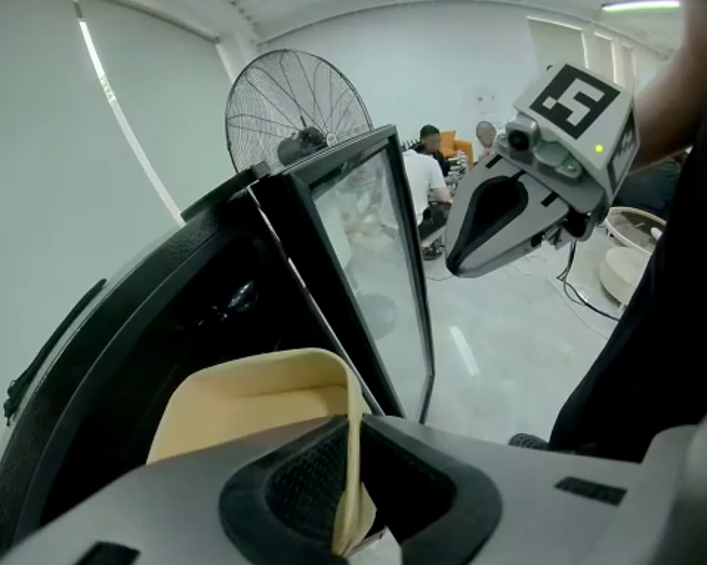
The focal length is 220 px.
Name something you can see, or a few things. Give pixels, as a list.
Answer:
- thin wall (351, 471)

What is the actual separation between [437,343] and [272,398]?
1203 mm

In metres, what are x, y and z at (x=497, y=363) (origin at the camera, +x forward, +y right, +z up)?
(0.984, 0.742, -0.401)

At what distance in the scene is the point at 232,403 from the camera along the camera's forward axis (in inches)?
5.65

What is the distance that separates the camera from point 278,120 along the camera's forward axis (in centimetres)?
79.3

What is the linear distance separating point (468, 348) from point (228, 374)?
1.238 m

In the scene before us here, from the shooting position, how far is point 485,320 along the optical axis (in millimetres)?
1208

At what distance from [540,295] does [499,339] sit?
483 mm

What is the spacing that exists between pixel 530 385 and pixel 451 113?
3.881 metres

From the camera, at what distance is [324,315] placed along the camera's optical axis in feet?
0.925

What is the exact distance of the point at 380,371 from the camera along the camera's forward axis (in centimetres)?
36.6

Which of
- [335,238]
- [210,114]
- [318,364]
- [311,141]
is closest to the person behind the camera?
[318,364]

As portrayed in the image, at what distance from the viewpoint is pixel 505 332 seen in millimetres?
1103

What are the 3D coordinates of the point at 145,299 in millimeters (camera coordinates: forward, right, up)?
(120, -143, -9)

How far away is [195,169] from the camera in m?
1.190

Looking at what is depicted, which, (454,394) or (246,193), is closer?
(246,193)

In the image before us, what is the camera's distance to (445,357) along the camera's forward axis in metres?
1.109

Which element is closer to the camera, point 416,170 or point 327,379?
point 327,379
